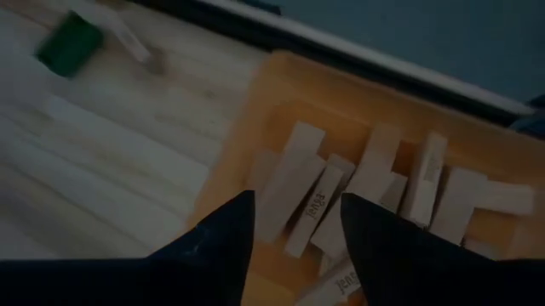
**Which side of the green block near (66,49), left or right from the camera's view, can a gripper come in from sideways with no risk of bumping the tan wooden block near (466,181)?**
left

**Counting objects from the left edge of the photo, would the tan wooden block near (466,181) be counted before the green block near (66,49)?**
no

